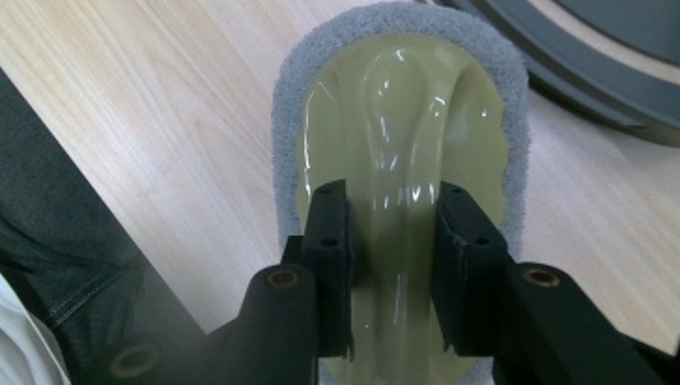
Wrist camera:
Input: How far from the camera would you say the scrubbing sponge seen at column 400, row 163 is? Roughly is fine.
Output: about 9 cm
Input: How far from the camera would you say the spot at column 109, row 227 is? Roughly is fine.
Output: about 32 cm
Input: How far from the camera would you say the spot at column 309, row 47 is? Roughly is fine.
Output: about 12 cm
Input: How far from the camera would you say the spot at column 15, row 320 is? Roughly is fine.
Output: about 29 cm
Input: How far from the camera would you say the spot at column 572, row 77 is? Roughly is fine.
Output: about 16 cm
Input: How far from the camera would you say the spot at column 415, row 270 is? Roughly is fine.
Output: about 9 cm
